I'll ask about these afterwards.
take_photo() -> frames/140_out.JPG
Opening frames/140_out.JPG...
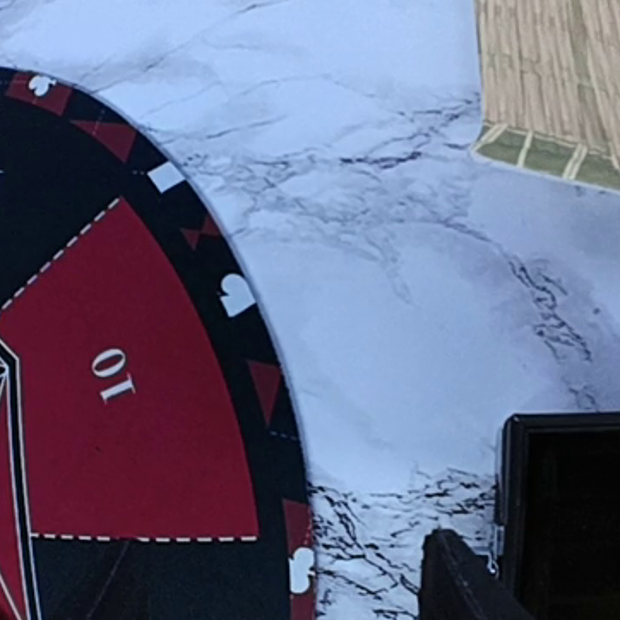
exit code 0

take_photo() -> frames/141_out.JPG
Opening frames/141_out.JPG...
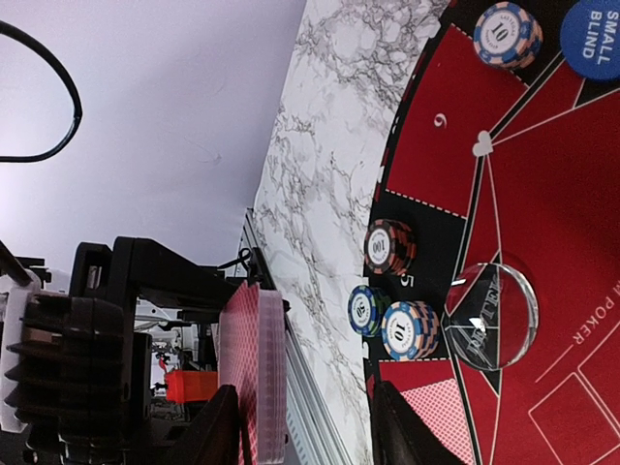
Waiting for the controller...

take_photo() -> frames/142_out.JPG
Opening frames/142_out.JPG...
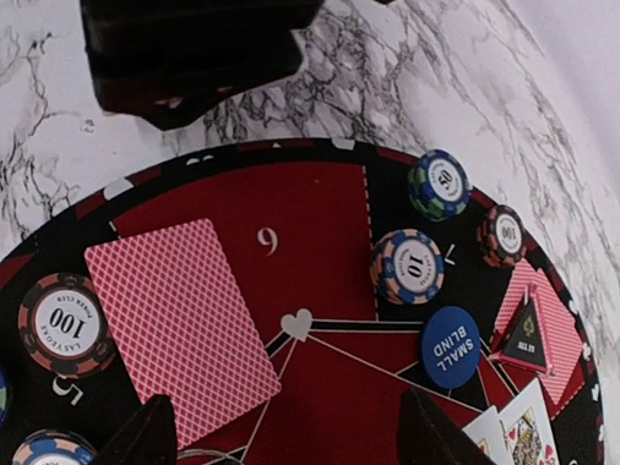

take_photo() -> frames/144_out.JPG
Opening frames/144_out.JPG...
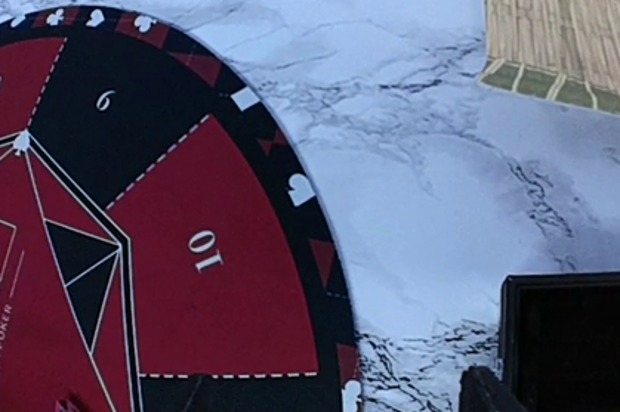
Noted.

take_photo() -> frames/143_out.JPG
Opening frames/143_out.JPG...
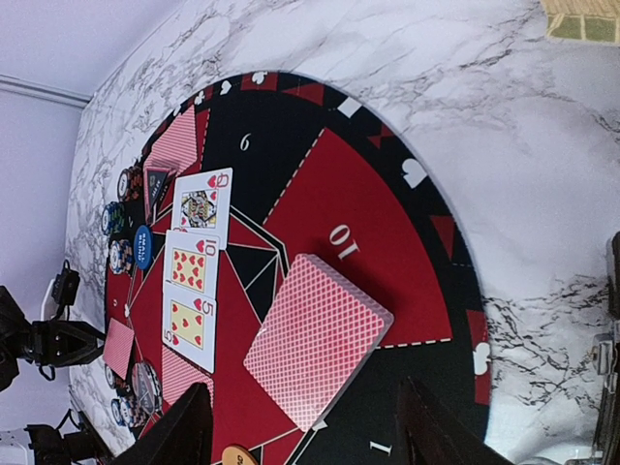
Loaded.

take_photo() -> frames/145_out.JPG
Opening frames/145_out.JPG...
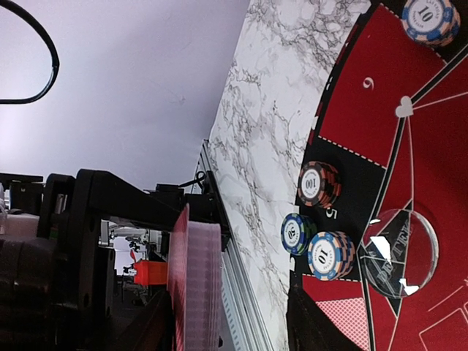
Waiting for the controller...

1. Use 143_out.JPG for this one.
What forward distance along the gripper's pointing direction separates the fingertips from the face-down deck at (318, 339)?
68 millimetres
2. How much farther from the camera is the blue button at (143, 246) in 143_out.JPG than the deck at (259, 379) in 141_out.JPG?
234 millimetres
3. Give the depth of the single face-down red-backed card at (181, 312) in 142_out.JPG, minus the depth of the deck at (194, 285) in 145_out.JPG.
85 millimetres
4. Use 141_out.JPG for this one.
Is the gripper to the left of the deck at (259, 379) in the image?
no
